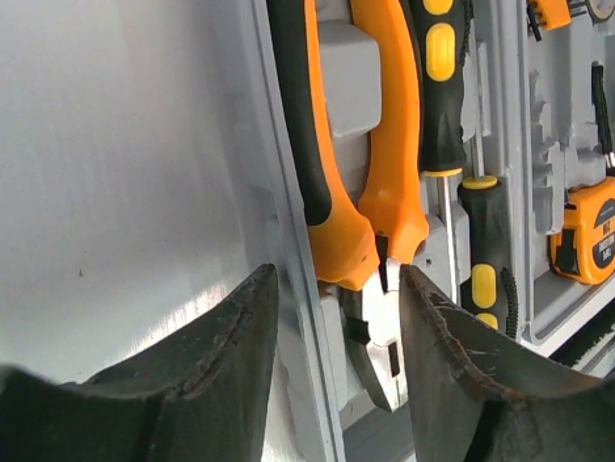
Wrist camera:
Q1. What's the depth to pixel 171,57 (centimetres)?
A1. 13.6cm

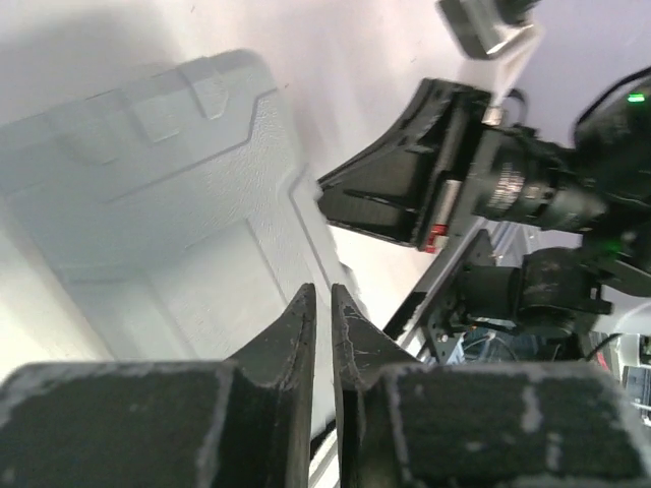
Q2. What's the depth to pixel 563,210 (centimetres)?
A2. 25.1cm

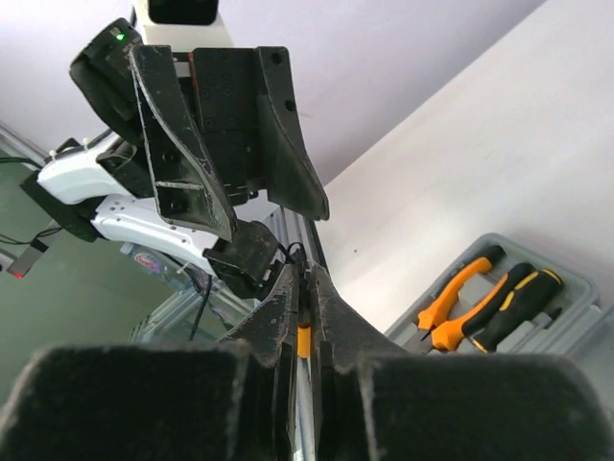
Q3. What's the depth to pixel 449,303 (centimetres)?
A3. 35.5cm

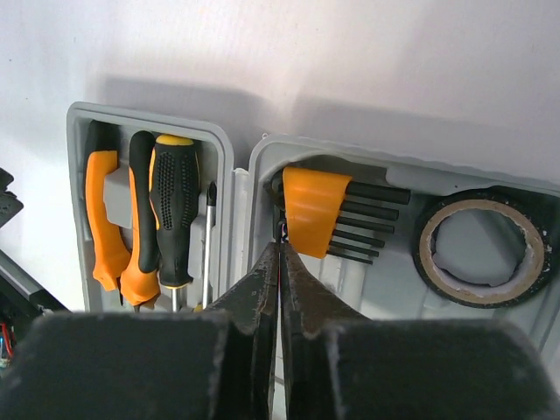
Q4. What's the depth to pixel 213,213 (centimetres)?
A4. 17.1cm

